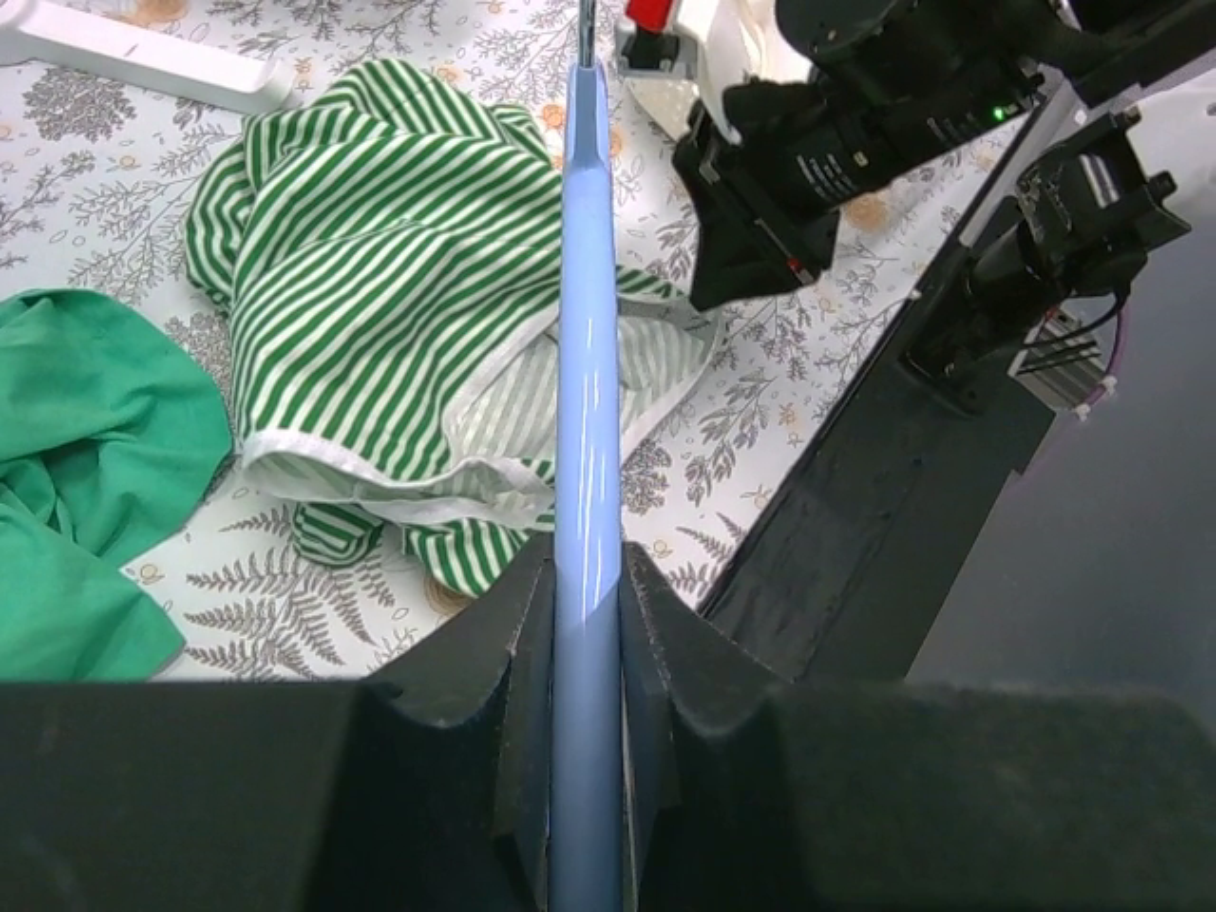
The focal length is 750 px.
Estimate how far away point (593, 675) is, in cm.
11.3
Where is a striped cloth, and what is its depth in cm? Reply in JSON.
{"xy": [373, 236], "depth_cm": 40.4}
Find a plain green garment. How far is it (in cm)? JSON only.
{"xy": [116, 437], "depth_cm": 38.0}
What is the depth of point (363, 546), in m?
0.399
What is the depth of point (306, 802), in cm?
3.0
